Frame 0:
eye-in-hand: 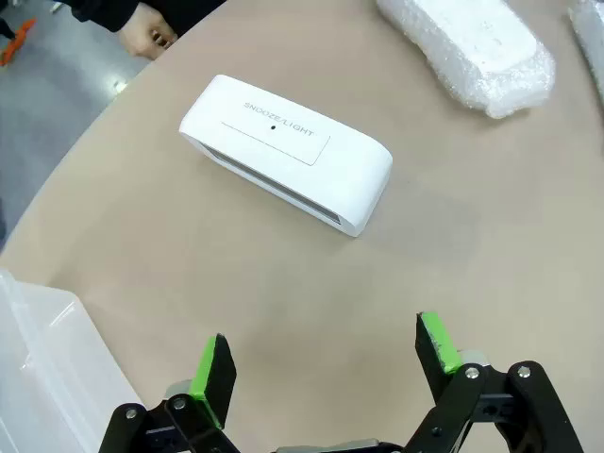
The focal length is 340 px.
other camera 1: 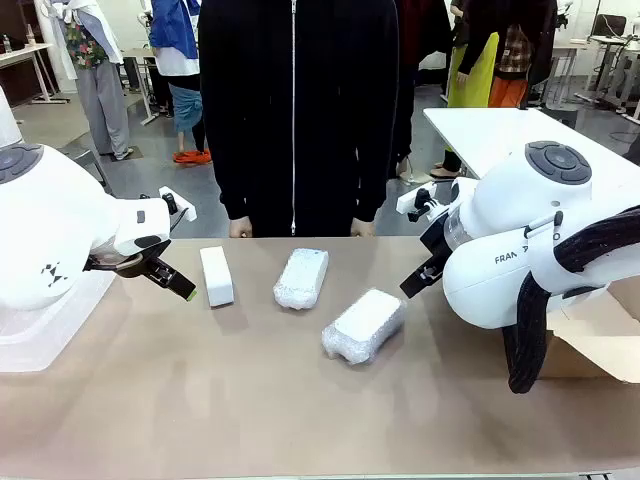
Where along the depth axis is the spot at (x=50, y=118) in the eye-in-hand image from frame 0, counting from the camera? Its depth is about 149.4 centimetres.
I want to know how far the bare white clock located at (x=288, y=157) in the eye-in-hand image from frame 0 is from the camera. About 18.9 centimetres.
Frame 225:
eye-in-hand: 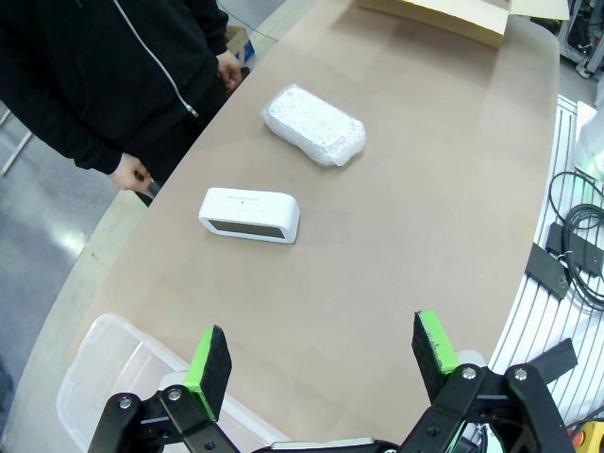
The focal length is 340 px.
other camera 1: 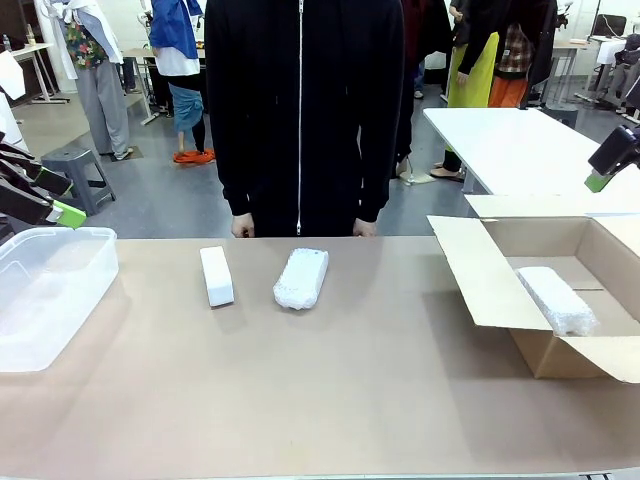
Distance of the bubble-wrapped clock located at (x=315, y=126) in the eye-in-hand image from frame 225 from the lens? It's roughly 50.6 centimetres from the lens.
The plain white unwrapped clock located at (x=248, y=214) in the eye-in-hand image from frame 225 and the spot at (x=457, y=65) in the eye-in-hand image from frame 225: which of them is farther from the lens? The farther one is the spot at (x=457, y=65) in the eye-in-hand image from frame 225.
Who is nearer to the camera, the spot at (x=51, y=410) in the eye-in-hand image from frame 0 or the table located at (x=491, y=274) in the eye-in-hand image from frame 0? It looks like the table located at (x=491, y=274) in the eye-in-hand image from frame 0 is nearer.
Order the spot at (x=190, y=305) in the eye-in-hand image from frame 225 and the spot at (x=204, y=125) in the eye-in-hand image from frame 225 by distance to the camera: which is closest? The spot at (x=190, y=305) in the eye-in-hand image from frame 225 is closest.
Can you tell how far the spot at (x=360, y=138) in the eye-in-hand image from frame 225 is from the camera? Its depth is about 50.3 centimetres.
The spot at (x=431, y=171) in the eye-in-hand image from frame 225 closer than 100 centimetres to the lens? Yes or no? yes
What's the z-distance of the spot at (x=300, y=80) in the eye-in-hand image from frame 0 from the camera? About 26.9 centimetres from the camera.
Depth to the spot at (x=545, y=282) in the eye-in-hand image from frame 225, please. The spot at (x=545, y=282) in the eye-in-hand image from frame 225 sits about 52.9 centimetres away.
